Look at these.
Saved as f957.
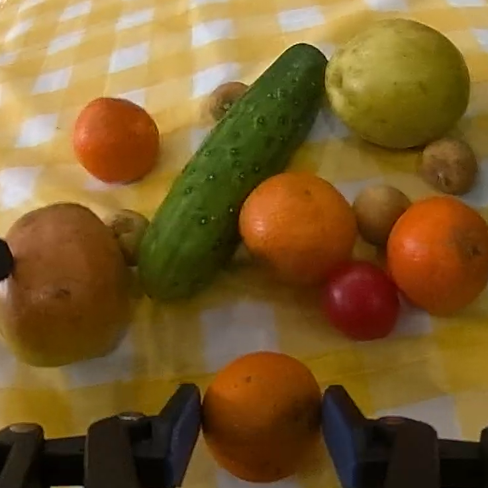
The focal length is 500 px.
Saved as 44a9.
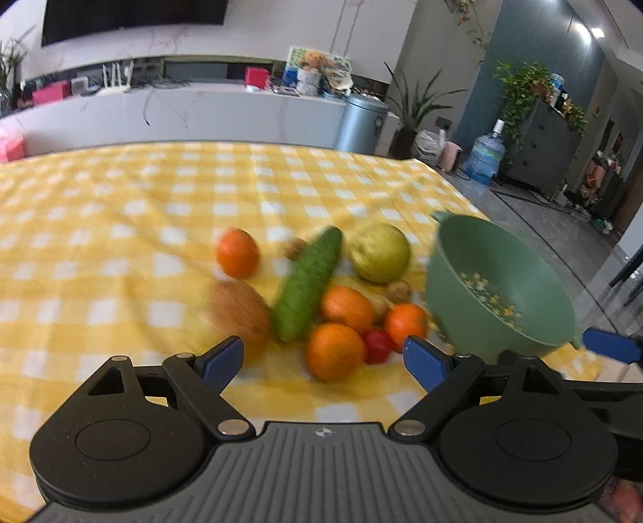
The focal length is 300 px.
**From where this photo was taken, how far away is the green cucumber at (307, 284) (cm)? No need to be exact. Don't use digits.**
Twenty-five centimetres

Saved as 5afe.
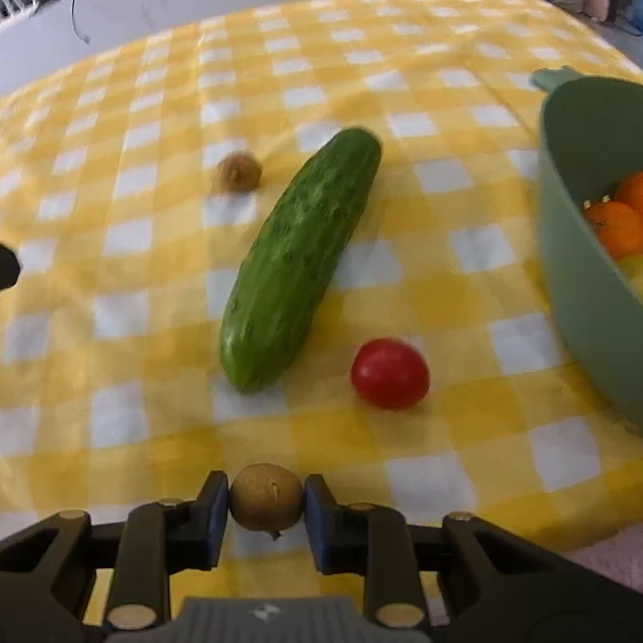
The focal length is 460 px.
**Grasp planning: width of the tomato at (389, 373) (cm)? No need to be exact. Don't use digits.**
Three centimetres

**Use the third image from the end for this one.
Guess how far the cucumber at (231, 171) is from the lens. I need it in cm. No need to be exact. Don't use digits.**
Twenty centimetres

